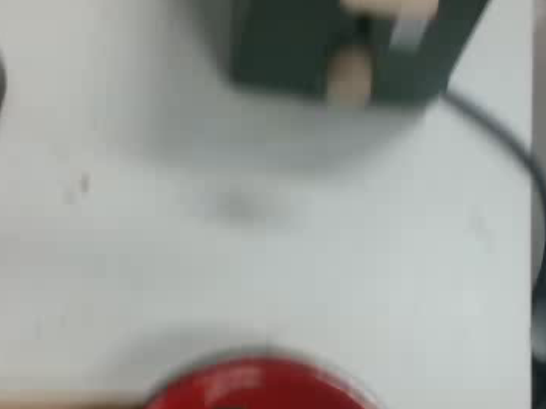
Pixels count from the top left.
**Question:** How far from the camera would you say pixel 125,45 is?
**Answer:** That's 606 mm.

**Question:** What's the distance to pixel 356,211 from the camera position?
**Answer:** Roughly 573 mm from the viewpoint.

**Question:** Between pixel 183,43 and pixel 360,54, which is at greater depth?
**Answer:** Pixel 183,43 is farther.

